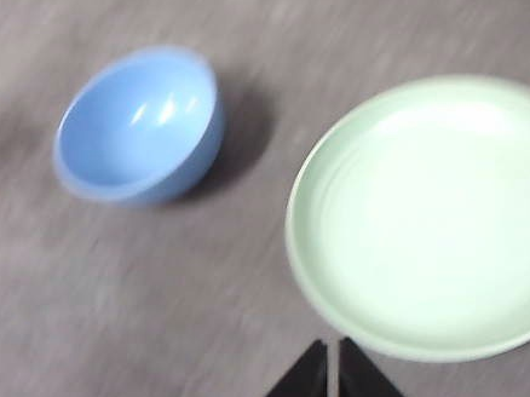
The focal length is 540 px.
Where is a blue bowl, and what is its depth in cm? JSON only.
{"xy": [142, 130], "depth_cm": 46.3}
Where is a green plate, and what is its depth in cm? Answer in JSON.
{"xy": [450, 218], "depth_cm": 36.1}
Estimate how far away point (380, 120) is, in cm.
39.8
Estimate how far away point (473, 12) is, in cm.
44.0
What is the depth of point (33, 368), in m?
0.396
